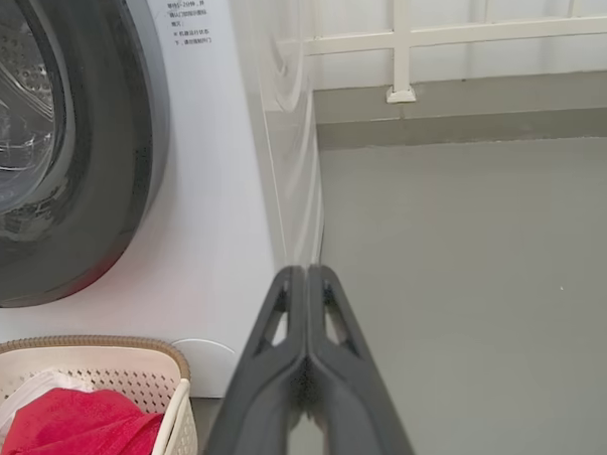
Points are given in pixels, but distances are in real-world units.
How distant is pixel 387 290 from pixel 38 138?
1.831 feet

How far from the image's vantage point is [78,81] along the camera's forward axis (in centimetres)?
37.7

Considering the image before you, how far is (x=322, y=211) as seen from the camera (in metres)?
0.991

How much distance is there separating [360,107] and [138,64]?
1021 millimetres

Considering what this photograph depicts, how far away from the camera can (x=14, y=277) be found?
1.631 feet

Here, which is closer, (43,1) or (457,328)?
(43,1)

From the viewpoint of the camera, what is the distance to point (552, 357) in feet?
2.196

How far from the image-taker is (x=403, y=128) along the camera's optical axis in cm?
124.6

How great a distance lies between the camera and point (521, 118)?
119.2 centimetres

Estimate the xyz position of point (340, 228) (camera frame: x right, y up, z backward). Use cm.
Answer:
(7.0, -0.1, -98.4)

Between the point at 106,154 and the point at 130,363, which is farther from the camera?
the point at 130,363

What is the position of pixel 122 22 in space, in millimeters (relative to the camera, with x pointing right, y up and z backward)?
(-128, 144, -345)

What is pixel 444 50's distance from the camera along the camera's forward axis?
1394 millimetres

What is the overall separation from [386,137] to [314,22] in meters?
0.372

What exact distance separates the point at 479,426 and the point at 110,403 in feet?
1.418

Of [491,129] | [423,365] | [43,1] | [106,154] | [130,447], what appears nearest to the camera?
[43,1]

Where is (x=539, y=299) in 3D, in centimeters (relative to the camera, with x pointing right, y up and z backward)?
(36.0, -11.1, -76.5)

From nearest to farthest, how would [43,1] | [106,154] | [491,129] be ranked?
1. [43,1]
2. [106,154]
3. [491,129]

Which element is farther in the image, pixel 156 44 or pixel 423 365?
pixel 423 365

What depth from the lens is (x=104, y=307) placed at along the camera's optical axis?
0.558 m

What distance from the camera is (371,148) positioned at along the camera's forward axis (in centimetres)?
127.7

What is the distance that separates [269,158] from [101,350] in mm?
317

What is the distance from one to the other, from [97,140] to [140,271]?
0.169 metres
